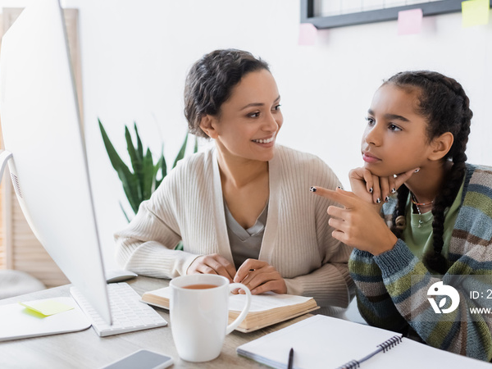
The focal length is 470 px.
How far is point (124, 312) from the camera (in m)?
0.92
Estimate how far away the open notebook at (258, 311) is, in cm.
92.7
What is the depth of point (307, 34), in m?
1.99
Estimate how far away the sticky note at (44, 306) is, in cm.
95.9
